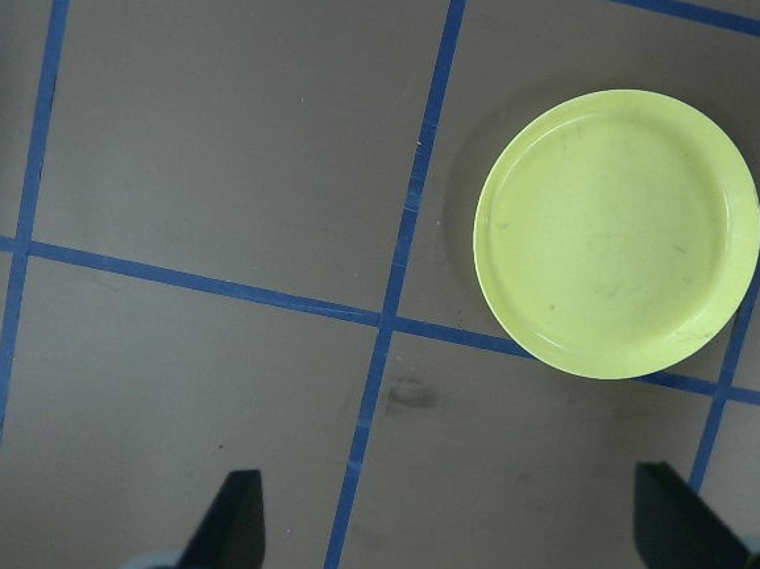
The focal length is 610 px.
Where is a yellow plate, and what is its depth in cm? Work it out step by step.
Location: (619, 219)
Edges: (616, 91), (616, 377)
Apparent span = 377 - 91 = 286 px
Physical span ≈ 18.4 cm
Depth = focal length * physical span / apparent span = 610 * 18.4 / 286 = 39.2 cm
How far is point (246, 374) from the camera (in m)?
0.410
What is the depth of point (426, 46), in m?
0.386
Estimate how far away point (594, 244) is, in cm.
40.1
